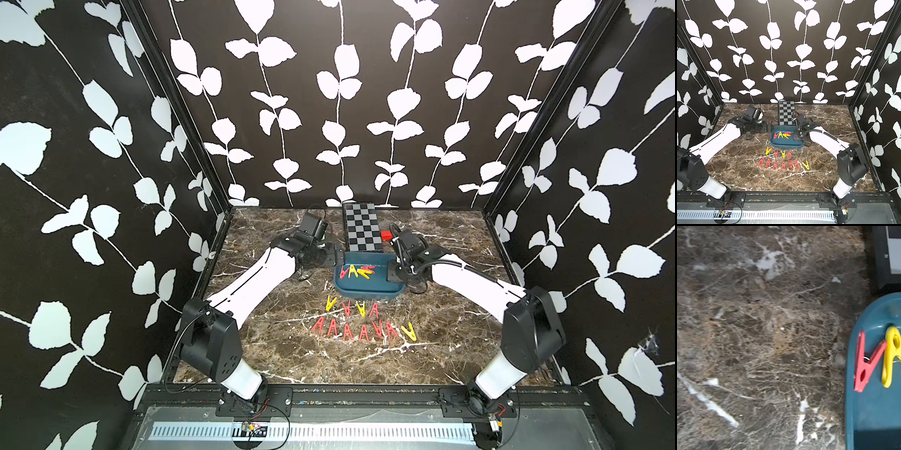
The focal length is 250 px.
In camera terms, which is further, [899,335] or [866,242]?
[866,242]

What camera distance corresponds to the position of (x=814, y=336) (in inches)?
10.06

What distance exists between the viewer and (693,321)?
0.846ft

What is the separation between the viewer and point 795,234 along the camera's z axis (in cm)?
26.6

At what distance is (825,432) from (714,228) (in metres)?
0.201

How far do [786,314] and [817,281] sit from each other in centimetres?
4.3

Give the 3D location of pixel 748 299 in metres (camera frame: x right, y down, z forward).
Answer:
(-0.032, -0.032, 0.259)

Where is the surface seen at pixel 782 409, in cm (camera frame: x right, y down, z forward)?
(-0.4, 6.3, 24.9)

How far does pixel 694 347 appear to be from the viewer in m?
0.256

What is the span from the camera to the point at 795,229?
266 millimetres

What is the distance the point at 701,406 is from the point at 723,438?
1.21 inches

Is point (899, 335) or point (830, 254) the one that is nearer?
point (899, 335)

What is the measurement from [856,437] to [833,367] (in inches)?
2.71

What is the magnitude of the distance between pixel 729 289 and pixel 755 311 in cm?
2.7

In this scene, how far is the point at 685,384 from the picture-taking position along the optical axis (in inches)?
9.94

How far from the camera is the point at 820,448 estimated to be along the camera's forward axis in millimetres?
245

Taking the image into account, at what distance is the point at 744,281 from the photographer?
0.857 feet

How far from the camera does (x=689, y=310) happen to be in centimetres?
25.9

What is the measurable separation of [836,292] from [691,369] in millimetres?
142

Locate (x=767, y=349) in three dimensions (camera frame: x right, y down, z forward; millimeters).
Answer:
(-17, 11, 255)
